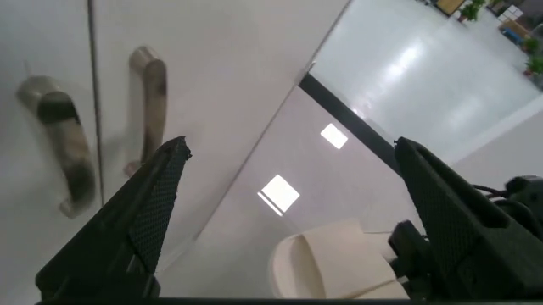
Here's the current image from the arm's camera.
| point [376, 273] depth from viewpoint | 10.8 in |
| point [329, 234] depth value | 12.0 in |
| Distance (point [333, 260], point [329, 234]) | 1.2 in |
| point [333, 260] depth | 11.2 in |
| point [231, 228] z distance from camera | 34.1 in |
